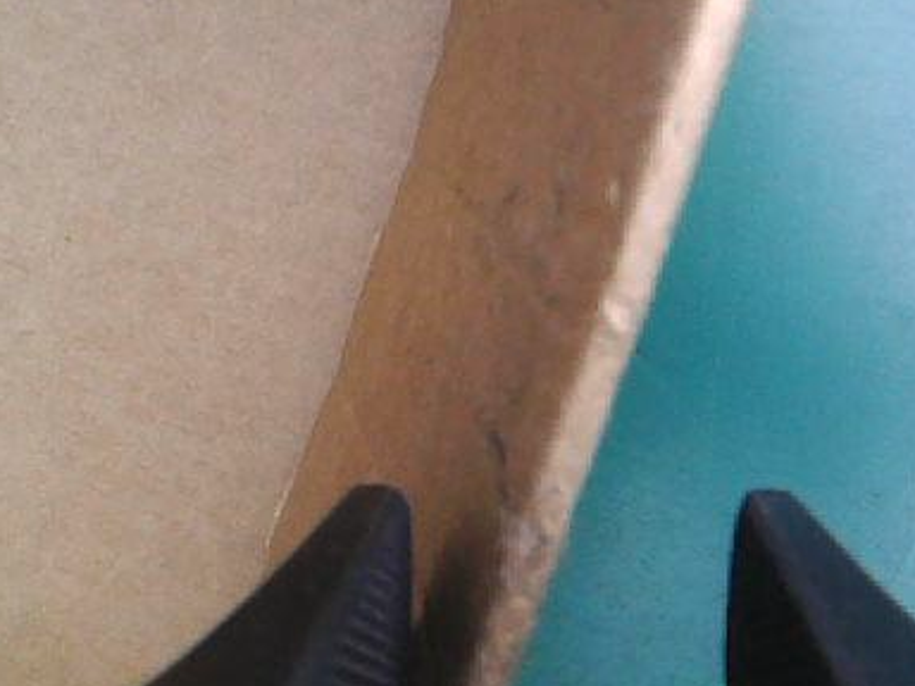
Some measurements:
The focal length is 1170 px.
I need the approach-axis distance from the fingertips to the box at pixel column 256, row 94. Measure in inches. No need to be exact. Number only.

4

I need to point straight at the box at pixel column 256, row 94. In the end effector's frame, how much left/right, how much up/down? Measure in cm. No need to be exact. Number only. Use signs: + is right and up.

-5, 3

